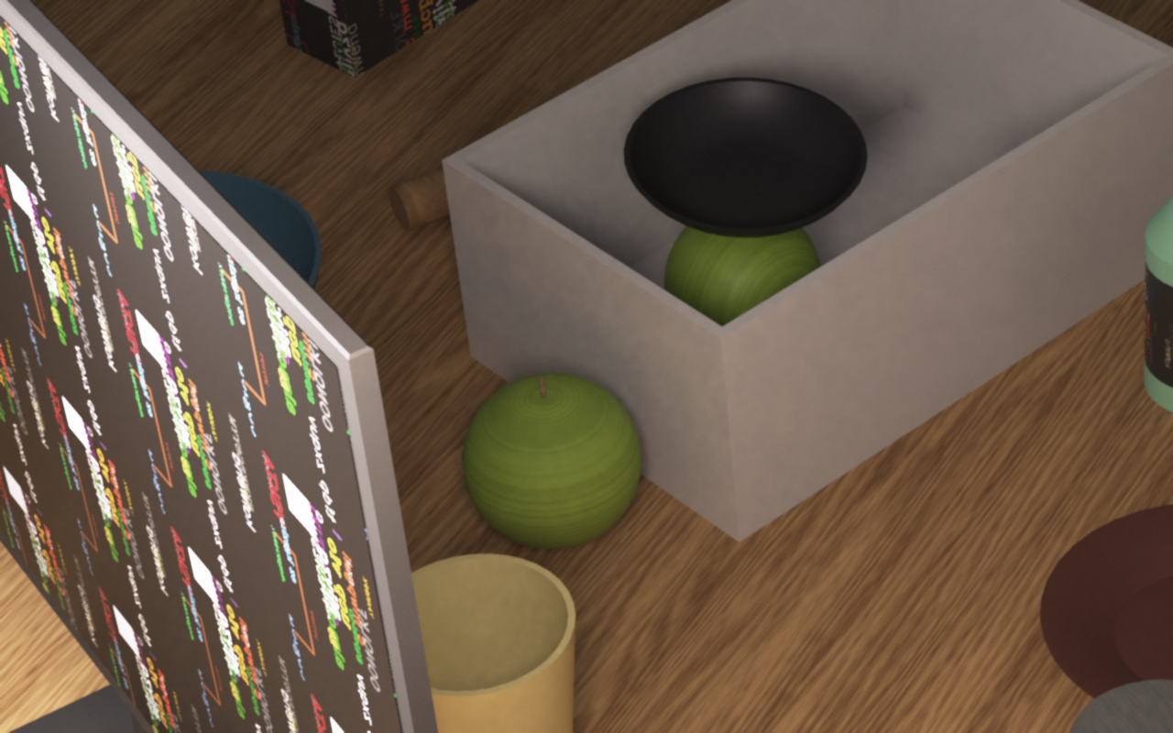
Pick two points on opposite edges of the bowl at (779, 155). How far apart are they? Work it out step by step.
Physical size ≈ 11.6 cm
Edges: (625, 164), (866, 150)
Apparent size = √((866 − 625)² + (164 − 150)²) = 241 px
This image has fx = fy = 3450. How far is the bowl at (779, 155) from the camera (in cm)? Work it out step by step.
Distance = focal length × physical size / apparent size = 3450 × 11.6 / 241 = 166.1 cm
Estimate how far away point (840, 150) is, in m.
1.668
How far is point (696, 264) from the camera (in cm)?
165.0
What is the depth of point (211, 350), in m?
1.084
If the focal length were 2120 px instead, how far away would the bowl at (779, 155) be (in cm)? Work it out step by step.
Distance = focal length × physical size / apparent size = 2120 × 11.6 / 241 = 102.0 cm
